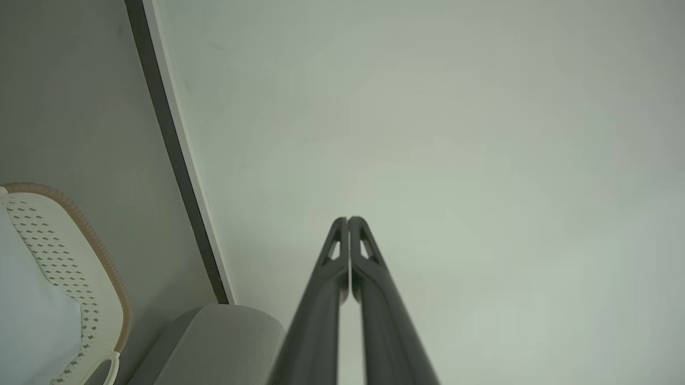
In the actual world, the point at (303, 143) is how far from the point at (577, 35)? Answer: 64.7 cm
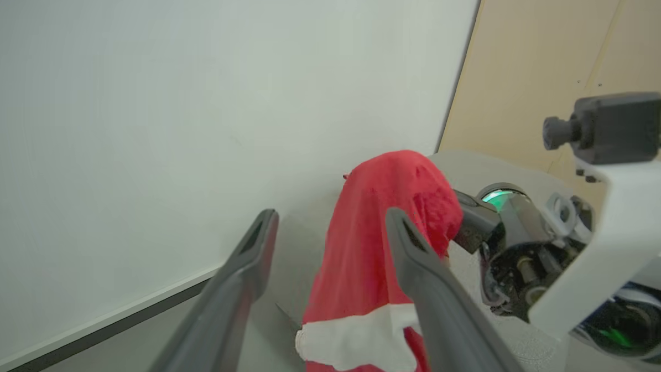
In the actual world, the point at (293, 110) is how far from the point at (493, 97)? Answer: 89.7 cm
